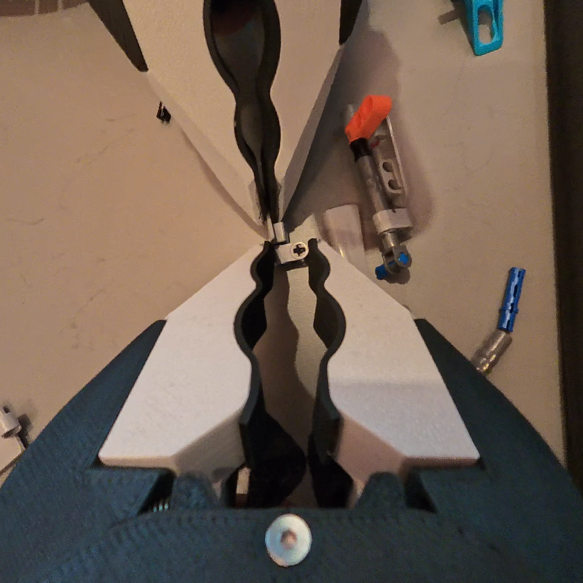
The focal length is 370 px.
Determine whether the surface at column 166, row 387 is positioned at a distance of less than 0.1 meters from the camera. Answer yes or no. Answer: yes
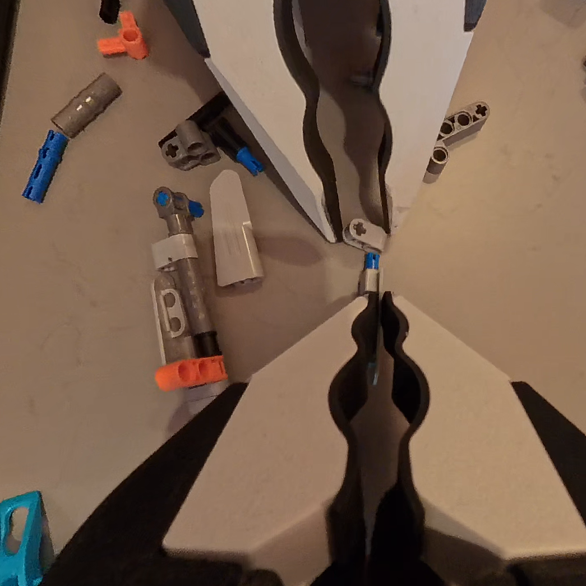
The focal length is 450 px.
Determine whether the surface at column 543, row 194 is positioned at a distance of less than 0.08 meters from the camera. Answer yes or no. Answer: no
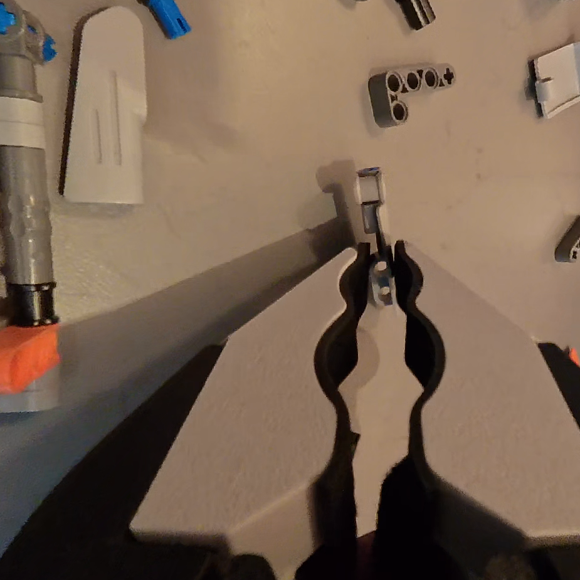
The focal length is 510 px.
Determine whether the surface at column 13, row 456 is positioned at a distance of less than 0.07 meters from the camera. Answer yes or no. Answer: no
